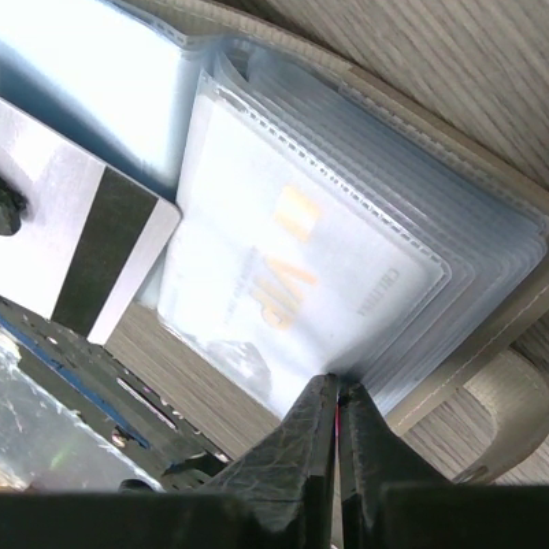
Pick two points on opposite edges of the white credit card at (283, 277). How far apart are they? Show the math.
Physical size ≈ 5.5 cm
Opposite edges: (178, 194), (379, 353)
Apparent size = √((379 - 178)² + (353 - 194)²) = 256 px
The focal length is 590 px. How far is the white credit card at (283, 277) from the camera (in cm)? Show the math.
Distance from the camera = focal length × physical size / apparent size = 590 × 5.5 / 256 = 12.7 cm
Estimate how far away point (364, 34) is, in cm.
10.2
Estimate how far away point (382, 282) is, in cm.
11.2
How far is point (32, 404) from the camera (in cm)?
38.3
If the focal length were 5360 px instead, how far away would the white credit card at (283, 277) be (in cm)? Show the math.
Distance from the camera = focal length × physical size / apparent size = 5360 × 5.5 / 256 = 115.2 cm
